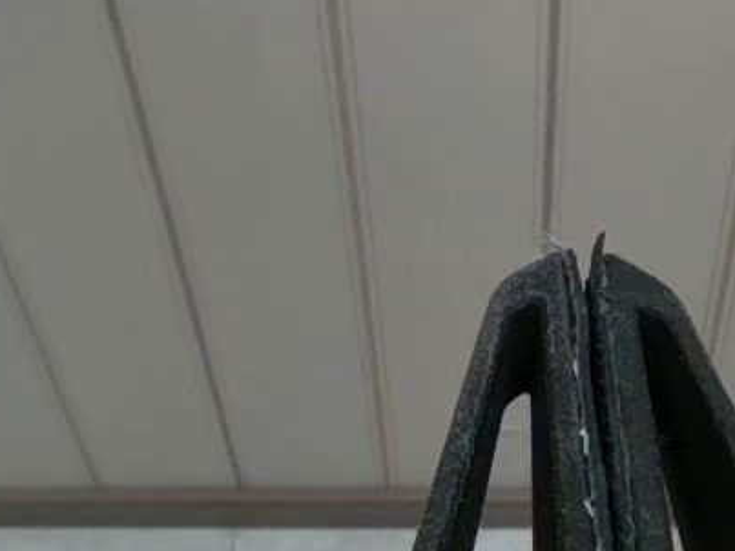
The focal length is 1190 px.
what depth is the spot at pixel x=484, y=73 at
70.0 centimetres
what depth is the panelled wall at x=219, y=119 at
74.0 centimetres
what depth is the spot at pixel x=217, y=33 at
69.6 centimetres
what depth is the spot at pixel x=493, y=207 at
76.9 centimetres
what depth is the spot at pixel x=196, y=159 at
76.2 centimetres
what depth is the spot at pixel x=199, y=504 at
101.1 centimetres
